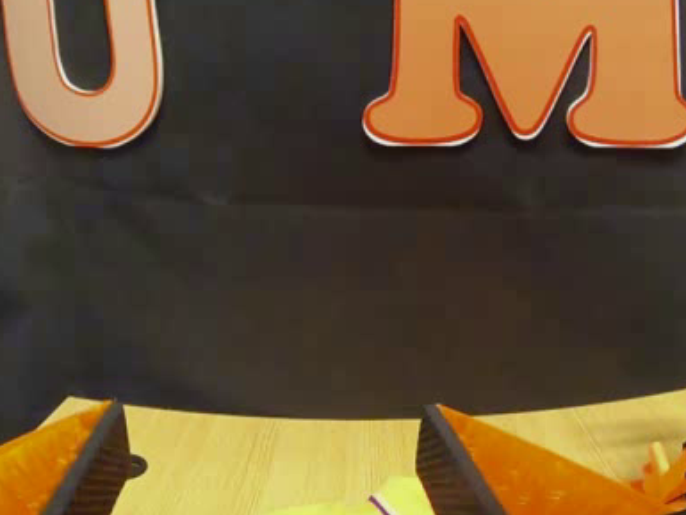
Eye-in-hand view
depth at the spot at 230,275 (inches): 25.5
distant one of the spot at 164,16, the spot at 604,385: spot at 604,385
the spot at 65,248 depth from viewpoint (inches): 26.0
far object the spot at 617,107 vs the spot at 635,298: spot at 635,298
